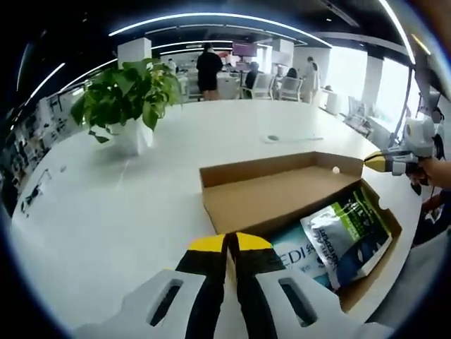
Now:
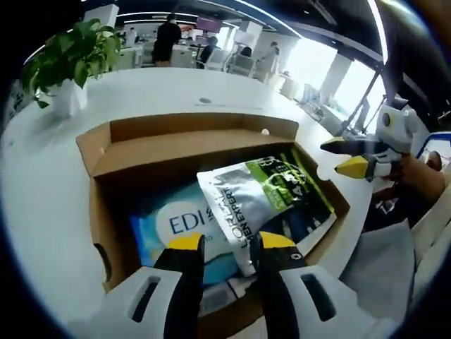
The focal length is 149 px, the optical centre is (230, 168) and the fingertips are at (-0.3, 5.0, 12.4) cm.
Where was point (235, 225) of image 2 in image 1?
[328, 255]
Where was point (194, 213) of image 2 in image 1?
[298, 250]
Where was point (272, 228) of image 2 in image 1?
[350, 254]
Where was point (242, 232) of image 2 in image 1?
[332, 259]
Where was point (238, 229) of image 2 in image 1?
[330, 258]
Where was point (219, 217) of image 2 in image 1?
[318, 251]
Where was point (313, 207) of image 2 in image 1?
[377, 235]
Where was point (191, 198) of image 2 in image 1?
[294, 239]
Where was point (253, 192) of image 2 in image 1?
[338, 229]
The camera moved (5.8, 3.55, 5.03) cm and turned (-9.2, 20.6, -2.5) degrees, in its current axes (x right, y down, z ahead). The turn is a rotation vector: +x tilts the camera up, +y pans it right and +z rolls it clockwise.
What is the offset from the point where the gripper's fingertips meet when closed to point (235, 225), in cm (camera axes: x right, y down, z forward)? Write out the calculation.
Match in image 1: (328, 255)
Lens distortion: too large to triangulate
Estimated depth ~ 13.8 cm
Right of the camera ~ 0.4 cm
Down from the camera ~ 5.6 cm
From the fingertips = (right, down, depth) - fingertips = (0.4, 5.6, 13.8) - (-0.3, 5.0, 12.4) = (0.7, 0.6, 1.4) cm
Would closing now pinch that exact spot? maybe
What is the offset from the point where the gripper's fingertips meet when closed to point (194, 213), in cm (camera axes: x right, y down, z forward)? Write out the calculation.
Match in image 1: (298, 250)
Lens distortion: too large to triangulate
Estimated depth ~ 15.0 cm
Right of the camera ~ -3.8 cm
Down from the camera ~ 4.8 cm
From the fingertips = (right, down, depth) - fingertips = (-3.8, 4.8, 15.0) - (-0.3, 5.0, 12.4) = (-3.5, -0.2, 2.6) cm
Would closing now pinch that exact spot? no
